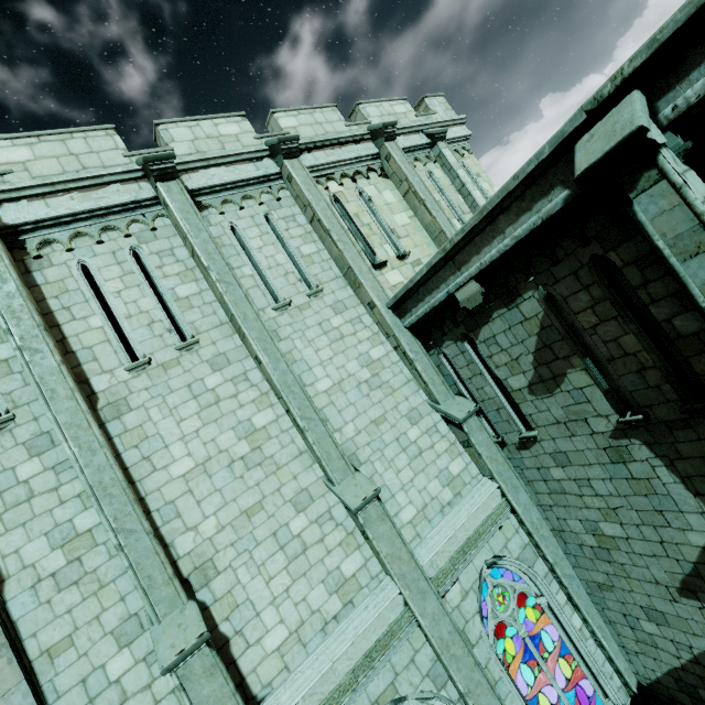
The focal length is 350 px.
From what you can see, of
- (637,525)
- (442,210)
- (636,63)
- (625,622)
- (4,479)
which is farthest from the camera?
(442,210)

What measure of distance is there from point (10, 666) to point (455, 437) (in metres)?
8.24

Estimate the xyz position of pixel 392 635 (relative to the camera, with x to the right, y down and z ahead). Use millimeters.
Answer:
(708, 4978, 6211)

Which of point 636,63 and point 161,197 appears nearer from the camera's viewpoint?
point 636,63

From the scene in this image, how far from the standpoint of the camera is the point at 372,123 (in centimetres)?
1091

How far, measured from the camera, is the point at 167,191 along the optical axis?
768 centimetres

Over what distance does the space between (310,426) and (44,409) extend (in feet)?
14.2

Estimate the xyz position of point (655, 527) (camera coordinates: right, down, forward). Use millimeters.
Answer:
(5246, 3018, 6094)

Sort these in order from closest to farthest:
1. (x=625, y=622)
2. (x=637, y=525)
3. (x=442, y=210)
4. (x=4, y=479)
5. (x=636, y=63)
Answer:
(x=636, y=63), (x=4, y=479), (x=637, y=525), (x=625, y=622), (x=442, y=210)

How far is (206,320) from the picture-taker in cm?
760

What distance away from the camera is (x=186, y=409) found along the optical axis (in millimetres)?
6809

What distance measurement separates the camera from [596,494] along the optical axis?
6.76 meters

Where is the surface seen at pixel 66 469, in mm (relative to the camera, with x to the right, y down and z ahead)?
(-4726, 1940, 5828)

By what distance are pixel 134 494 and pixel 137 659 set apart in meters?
2.32

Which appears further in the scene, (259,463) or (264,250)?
(264,250)

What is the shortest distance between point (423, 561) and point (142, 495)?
209 inches

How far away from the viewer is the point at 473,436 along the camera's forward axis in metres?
8.14

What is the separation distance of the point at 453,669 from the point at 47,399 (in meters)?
8.31

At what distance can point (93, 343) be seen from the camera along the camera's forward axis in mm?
6645

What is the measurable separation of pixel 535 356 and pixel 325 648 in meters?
6.29

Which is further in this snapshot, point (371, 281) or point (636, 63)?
point (371, 281)

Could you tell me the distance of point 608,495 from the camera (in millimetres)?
6582

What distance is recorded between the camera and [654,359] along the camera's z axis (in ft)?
16.8
